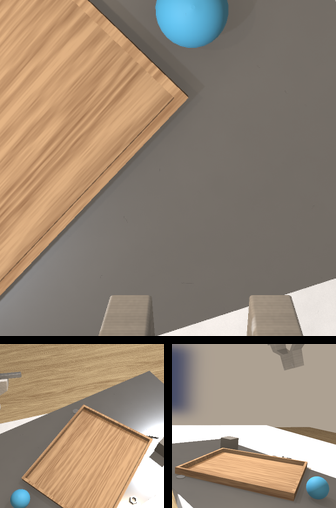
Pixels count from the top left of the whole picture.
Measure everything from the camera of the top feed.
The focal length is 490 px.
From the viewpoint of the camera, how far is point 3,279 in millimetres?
337

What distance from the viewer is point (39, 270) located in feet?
1.153

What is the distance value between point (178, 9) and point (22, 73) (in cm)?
11.2

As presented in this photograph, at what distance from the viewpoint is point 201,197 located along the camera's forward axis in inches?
13.28

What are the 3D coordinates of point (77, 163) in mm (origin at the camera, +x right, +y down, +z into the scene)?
(-60, -3, 330)

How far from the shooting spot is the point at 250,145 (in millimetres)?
329

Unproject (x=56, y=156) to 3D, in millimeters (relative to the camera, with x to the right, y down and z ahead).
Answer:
(-74, -8, 329)

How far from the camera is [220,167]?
332 millimetres

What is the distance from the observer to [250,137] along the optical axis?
32.7cm

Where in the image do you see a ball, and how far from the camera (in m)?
(191, 9), 0.269 m

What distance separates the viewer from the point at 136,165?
0.333m

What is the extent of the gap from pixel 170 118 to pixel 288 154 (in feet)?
0.274

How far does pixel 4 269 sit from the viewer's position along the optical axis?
0.348m
